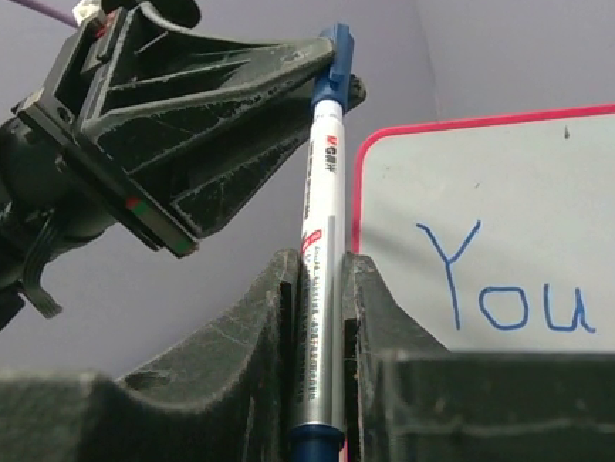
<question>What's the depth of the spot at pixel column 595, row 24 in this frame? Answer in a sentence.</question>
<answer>From the lens, the spot at pixel column 595, row 24 is about 65.8 cm away.</answer>
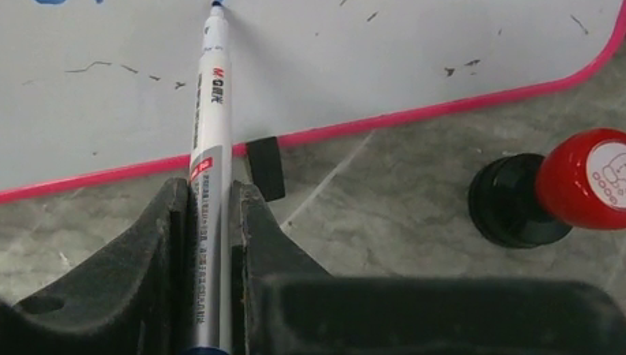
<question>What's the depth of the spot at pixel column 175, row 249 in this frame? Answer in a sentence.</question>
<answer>From the lens, the spot at pixel column 175, row 249 is about 11.3 cm away.</answer>
